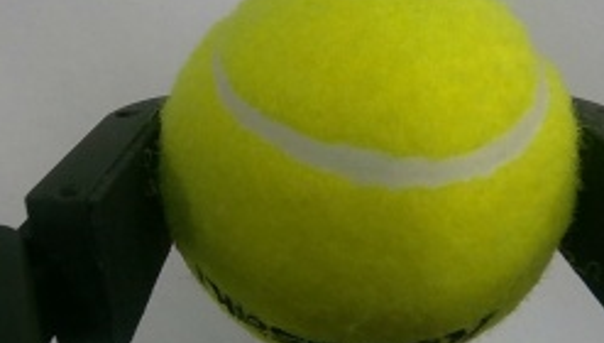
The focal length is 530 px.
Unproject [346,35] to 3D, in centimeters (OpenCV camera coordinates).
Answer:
(0.6, -1.9, 7.3)

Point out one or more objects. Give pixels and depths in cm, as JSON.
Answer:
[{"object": "yellow tennis ball", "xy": [370, 162], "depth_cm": 6.7}]

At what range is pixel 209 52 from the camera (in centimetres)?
8.3

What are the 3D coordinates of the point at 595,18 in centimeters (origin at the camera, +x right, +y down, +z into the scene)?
(13.0, -6.8, 22.7)

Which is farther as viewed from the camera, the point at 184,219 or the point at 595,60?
the point at 595,60

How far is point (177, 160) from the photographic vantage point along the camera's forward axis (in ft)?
0.274

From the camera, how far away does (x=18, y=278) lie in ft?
0.218

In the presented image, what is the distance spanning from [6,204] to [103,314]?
0.626ft

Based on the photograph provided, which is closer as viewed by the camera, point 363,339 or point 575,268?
point 363,339

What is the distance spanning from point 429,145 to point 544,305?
0.205m

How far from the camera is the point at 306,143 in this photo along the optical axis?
0.226 ft

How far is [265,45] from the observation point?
76 mm

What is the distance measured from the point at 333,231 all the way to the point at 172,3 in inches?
7.53

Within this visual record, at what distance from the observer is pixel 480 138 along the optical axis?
0.069 metres

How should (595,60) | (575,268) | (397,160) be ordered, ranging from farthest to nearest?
(595,60), (575,268), (397,160)

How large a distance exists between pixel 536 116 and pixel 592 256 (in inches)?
1.21

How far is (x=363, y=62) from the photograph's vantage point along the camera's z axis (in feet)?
0.232

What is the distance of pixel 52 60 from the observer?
233 millimetres
